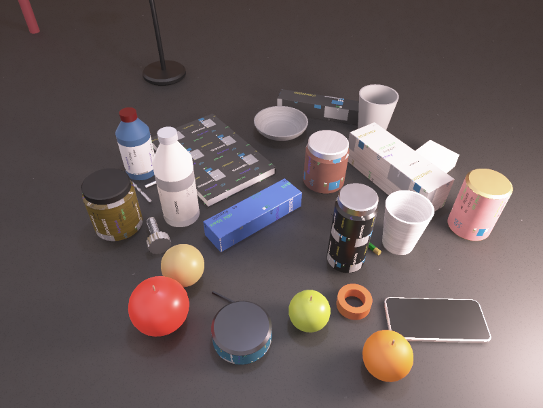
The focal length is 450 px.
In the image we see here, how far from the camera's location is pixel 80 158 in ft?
3.05

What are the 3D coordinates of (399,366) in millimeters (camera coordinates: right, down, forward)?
(162, 206, 567)

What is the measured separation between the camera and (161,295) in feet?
1.99

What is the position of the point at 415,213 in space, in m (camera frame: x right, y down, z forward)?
(0.243, 0.016, 0.756)

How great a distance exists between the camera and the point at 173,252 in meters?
0.67

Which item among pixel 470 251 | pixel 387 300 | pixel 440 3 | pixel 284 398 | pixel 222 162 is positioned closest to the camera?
pixel 284 398

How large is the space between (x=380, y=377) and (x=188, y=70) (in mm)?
926

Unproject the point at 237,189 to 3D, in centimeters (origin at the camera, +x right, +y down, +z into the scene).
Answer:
(-6.6, -2.8, 85.8)

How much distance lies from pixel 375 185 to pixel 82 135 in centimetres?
64.2

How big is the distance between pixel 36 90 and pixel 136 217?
0.58m

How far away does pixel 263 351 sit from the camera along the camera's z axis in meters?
0.62

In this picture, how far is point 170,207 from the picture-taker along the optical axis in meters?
0.76

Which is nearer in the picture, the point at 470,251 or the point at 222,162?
the point at 470,251

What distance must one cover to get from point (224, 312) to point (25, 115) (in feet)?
2.42

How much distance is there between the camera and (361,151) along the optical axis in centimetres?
88.3

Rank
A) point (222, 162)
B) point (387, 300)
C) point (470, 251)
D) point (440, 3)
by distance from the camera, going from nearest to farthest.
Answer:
1. point (387, 300)
2. point (470, 251)
3. point (222, 162)
4. point (440, 3)

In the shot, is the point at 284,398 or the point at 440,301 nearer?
the point at 284,398

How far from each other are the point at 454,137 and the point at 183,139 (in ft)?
1.97

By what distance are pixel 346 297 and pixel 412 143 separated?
0.45m

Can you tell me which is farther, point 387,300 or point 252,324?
point 387,300

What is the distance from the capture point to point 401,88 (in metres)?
1.15

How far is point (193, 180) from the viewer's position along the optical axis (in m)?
0.76

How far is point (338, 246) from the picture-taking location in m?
0.69
